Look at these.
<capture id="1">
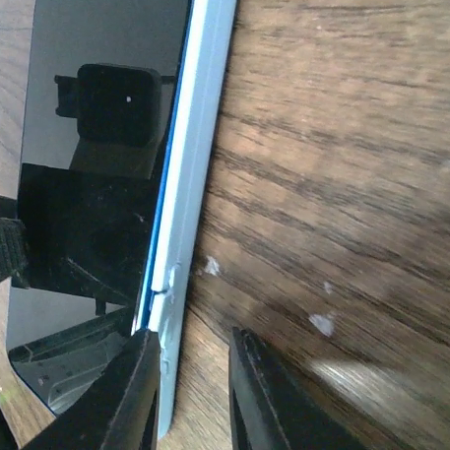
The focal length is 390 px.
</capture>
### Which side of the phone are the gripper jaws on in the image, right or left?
right

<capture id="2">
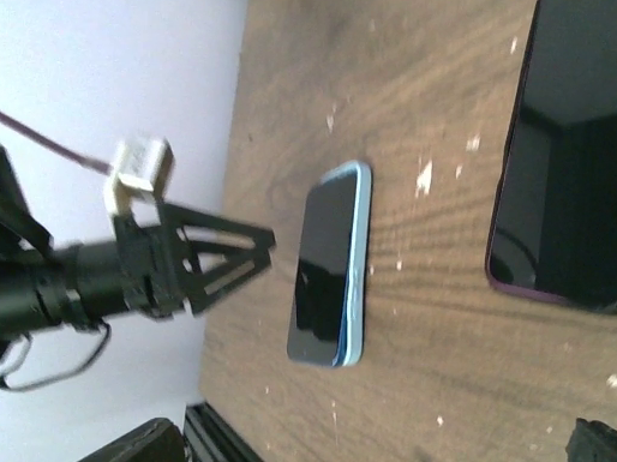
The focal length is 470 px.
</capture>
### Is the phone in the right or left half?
right

